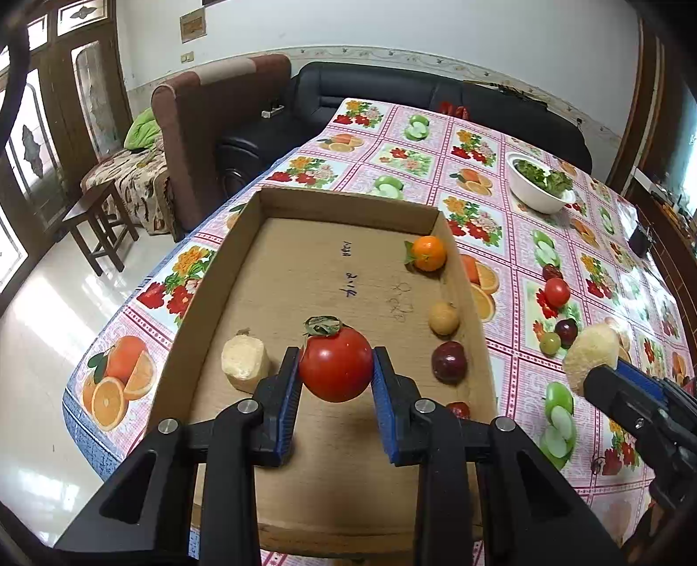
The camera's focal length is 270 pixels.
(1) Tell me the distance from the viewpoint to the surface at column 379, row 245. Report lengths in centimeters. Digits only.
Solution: 27.9
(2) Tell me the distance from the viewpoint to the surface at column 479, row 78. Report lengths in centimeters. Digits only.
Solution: 113.7
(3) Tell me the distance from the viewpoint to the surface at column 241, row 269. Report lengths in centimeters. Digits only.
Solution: 24.2
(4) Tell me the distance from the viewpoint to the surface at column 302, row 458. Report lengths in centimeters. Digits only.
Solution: 14.3
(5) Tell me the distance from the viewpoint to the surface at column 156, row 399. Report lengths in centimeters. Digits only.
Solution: 12.2
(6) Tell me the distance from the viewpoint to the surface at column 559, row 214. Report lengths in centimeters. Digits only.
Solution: 38.0
